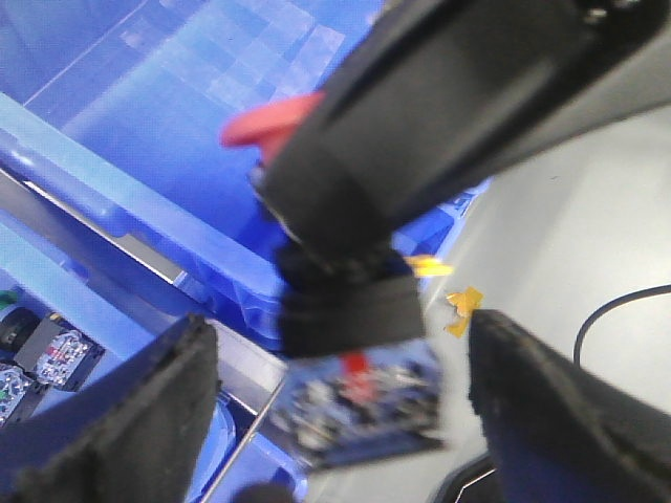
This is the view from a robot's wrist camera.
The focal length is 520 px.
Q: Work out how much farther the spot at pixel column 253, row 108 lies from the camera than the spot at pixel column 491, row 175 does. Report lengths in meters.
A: around 0.353 m
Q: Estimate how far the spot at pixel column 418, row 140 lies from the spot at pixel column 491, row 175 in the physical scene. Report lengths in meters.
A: around 0.017 m
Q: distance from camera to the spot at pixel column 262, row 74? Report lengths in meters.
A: around 0.481 m
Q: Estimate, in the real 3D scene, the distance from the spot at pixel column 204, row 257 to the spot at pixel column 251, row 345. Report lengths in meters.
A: around 0.045 m
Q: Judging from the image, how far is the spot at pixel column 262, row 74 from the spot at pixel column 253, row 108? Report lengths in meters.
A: around 0.038 m
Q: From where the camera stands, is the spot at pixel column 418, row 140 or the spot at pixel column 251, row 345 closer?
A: the spot at pixel column 418, row 140
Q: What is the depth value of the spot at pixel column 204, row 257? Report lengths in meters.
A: around 0.223 m
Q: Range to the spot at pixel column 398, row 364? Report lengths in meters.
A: around 0.146 m
